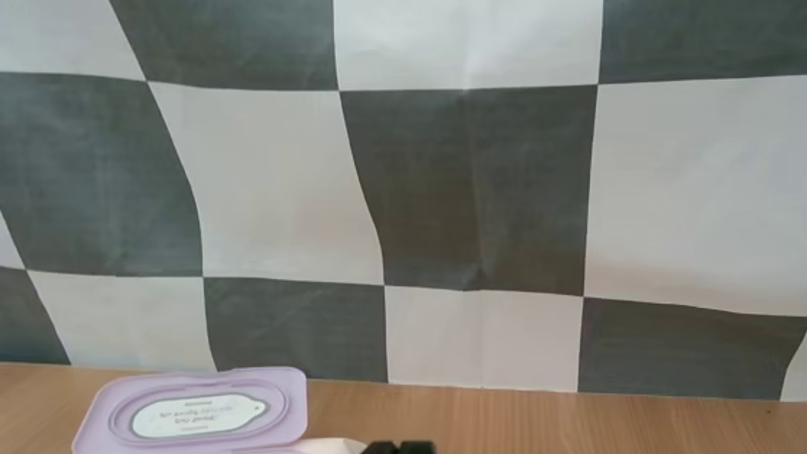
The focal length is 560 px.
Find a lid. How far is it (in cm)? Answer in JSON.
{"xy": [159, 415], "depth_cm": 29.8}
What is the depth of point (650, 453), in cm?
38.1
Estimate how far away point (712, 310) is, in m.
0.40
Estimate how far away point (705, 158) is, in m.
0.35
